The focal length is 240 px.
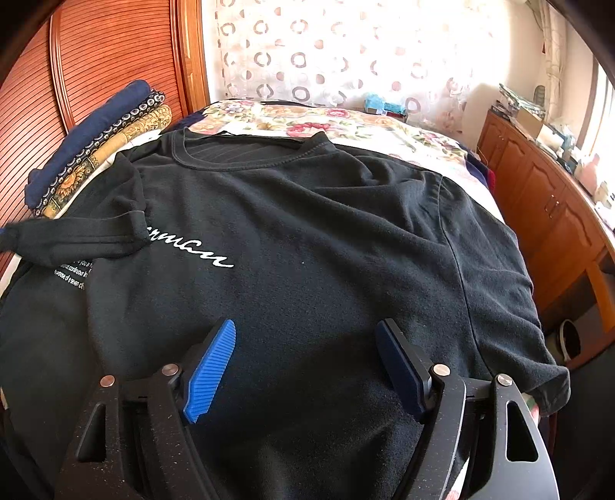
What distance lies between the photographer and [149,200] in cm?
19.5

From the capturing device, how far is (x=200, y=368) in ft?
0.24

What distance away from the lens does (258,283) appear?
0.472ft

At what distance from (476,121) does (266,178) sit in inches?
81.10

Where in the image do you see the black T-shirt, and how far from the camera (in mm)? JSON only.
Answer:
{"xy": [307, 239], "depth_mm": 165}

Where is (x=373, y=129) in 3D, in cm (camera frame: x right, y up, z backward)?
(31.8, 62.4, -96.1)

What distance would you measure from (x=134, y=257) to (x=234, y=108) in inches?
49.85

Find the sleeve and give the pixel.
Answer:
(77, 234)

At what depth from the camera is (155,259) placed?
14.7 cm

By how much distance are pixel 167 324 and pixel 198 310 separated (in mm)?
22

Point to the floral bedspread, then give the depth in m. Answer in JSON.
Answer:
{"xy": [346, 119], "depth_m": 1.028}

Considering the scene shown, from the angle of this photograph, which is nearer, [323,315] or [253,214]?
[323,315]

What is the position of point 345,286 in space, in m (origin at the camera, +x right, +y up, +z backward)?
(0.024, -0.014, -0.142)

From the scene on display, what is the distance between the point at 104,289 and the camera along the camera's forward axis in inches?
4.74

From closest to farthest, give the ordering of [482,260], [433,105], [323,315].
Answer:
[323,315], [482,260], [433,105]

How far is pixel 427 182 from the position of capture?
0.21 metres

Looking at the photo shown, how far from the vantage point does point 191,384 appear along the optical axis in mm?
66

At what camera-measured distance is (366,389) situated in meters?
0.10

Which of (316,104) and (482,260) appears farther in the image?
(316,104)

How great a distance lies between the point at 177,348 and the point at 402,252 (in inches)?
5.98
